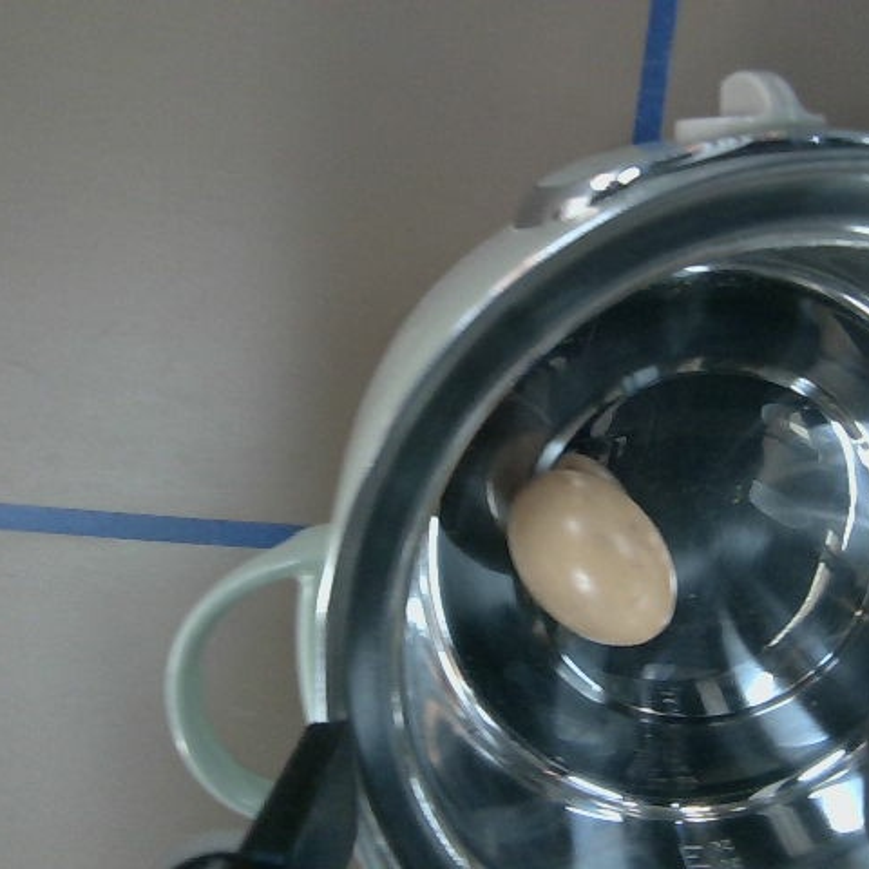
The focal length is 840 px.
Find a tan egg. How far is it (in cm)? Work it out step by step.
Location: (591, 556)
Edge pixels: (527, 485), (657, 634)
Apparent size = sqrt((657 - 527)^2 + (634 - 485)^2) = 198 px
Real size ≈ 5.9 cm
Distance = focal length * real size / apparent size = 840 * 5.9 / 198 = 25.0 cm
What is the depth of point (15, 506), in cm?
28.7
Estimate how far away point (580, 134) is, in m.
0.28
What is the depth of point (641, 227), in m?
0.17
